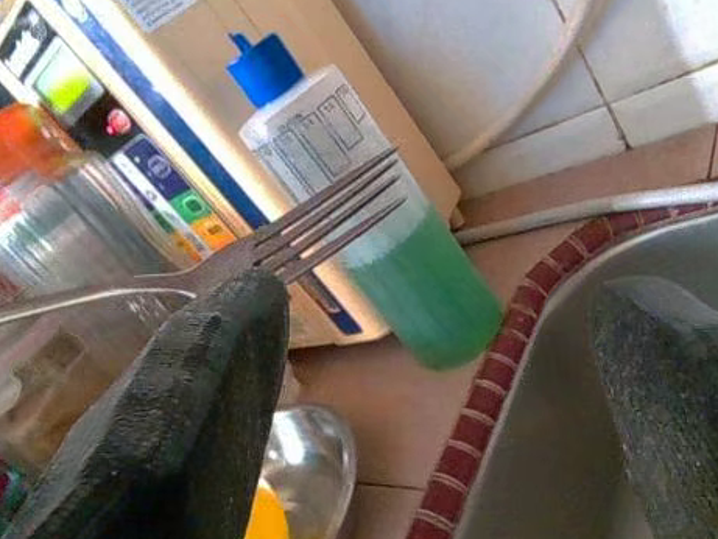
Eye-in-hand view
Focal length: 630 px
Which has the lower depth value, the spot at pixel x=661, y=373 or the cream appliance at x=156, y=120? -> the spot at pixel x=661, y=373
Range to the spot at pixel x=122, y=421? [millimetres] -> 63 mm
Estimate depth: the spot at pixel x=563, y=8. [millimetres] -> 373 mm
Quick one: the spot at pixel x=675, y=126 or the spot at pixel x=513, y=493, which is farther out from the camera? -> the spot at pixel x=675, y=126
How far does the spot at pixel x=628, y=207 lie from the point of view of this shot? [millimetres] -> 354 mm
what is distance of the spot at pixel x=164, y=56 to the camera
[millimetres] -> 308 mm
